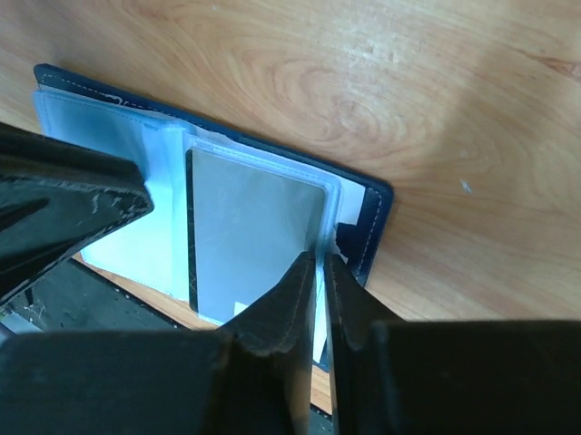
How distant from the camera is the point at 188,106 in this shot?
149 mm

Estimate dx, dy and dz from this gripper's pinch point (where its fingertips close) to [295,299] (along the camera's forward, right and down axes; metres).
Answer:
(-0.054, -0.005, 0.003)

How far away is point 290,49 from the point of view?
0.118 metres

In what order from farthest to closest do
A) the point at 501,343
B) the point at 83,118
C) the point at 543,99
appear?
1. the point at 83,118
2. the point at 543,99
3. the point at 501,343

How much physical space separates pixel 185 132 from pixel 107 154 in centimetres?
3.4

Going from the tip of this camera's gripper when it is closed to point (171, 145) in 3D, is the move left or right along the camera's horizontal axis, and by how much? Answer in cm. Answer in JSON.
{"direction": "left", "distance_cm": 5.3}

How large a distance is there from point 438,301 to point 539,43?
9.0cm

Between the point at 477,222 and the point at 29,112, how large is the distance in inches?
8.28

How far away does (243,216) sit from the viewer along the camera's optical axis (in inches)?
6.11

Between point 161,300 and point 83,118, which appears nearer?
point 83,118

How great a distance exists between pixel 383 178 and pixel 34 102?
158mm

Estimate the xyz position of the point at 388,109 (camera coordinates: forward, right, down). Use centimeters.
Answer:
(11.2, 2.9, -3.2)

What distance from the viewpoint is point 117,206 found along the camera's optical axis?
15.0 cm

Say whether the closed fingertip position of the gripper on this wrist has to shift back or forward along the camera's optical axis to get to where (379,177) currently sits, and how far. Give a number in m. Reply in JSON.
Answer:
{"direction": "back", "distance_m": 0.024}

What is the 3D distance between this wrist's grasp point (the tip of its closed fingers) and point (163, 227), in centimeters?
7.2

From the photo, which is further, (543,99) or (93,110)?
(93,110)

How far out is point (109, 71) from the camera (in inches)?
6.27

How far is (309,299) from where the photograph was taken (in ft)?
0.339

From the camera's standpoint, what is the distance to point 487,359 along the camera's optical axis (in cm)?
3.0

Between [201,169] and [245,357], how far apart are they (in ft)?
0.397

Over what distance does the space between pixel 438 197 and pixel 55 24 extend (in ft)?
0.528

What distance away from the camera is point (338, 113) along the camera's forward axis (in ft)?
0.397

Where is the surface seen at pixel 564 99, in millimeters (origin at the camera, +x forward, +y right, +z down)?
(90, 67, -29)

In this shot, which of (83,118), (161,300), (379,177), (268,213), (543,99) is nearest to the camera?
(543,99)

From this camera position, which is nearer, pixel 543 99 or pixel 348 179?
pixel 543 99

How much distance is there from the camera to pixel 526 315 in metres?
0.125

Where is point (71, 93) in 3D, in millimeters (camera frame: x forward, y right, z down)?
(171, -92, -52)
